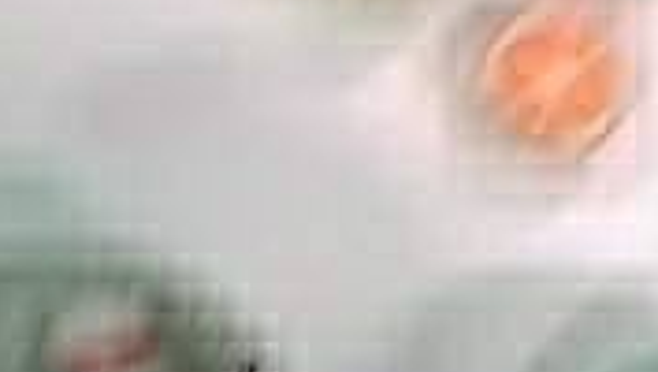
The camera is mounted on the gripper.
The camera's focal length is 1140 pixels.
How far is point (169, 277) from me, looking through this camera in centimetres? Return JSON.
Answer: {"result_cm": 42.5}
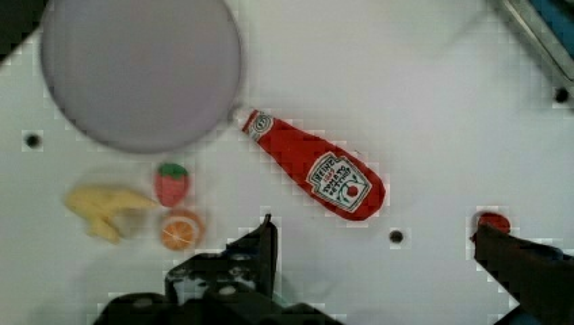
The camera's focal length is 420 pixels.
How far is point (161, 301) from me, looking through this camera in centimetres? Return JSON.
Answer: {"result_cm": 9.7}
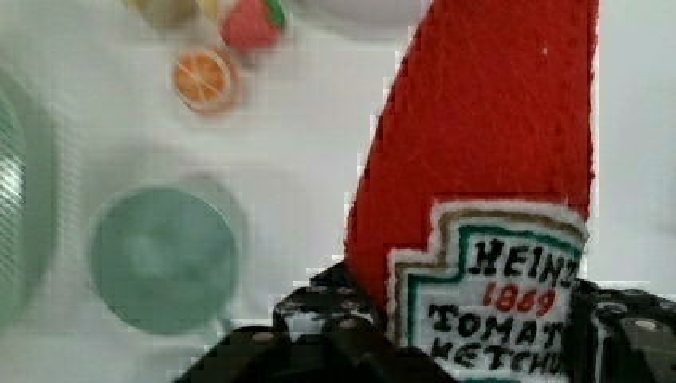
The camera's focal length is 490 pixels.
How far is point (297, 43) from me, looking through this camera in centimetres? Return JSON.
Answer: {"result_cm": 48.3}
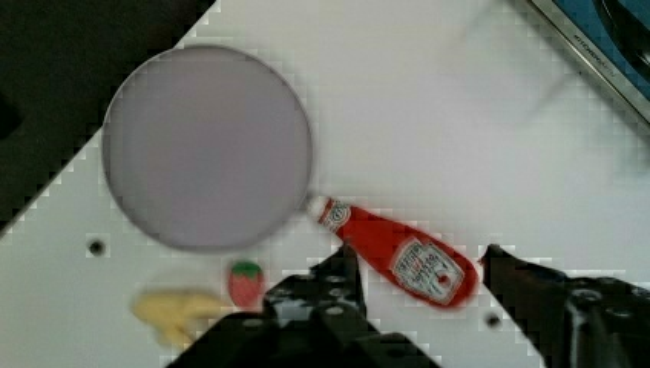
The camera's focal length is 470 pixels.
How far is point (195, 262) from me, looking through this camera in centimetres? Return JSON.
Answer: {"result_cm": 55.0}
